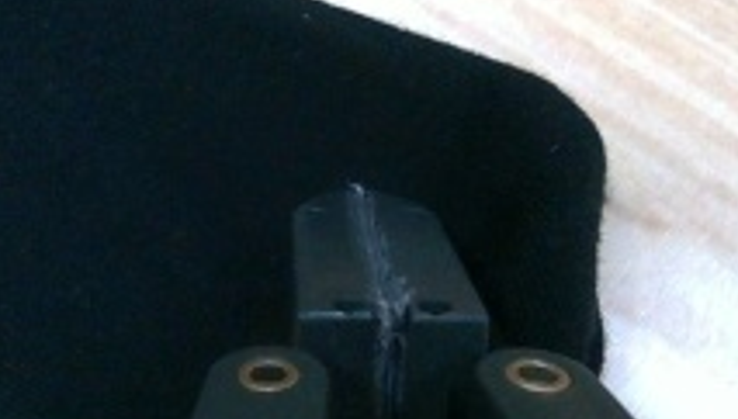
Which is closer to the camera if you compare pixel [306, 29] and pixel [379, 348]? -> pixel [379, 348]
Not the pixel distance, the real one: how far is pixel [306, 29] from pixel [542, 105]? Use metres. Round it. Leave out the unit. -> 0.04
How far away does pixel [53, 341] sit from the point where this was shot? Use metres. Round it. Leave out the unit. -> 0.09
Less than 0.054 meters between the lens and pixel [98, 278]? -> No
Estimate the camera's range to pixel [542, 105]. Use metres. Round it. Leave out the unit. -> 0.11
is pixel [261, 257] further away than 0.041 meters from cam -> Yes
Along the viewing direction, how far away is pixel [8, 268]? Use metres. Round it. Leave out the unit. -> 0.09
